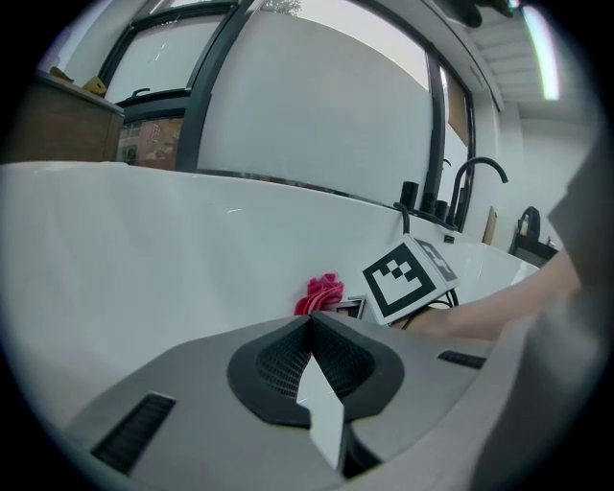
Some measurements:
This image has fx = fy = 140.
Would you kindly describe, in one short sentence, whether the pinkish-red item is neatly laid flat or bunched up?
The pinkish-red item is bunched up.
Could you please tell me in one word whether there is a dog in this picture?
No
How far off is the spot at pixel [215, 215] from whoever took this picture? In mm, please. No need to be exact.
172 millimeters
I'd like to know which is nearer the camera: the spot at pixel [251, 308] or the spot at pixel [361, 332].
the spot at pixel [361, 332]
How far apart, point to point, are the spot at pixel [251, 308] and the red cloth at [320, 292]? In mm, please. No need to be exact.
109 millimeters
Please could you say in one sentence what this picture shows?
A wide-angle view from a gripper shows a glossy white tub-like basin with a pinkish-red item, a white cube bearing a black-and-white marker, a person's arm, and dark-framed windows behind.
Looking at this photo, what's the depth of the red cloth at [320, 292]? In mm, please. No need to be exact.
211 millimeters
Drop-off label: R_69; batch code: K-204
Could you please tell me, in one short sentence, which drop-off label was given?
The drop-off label is R_69.
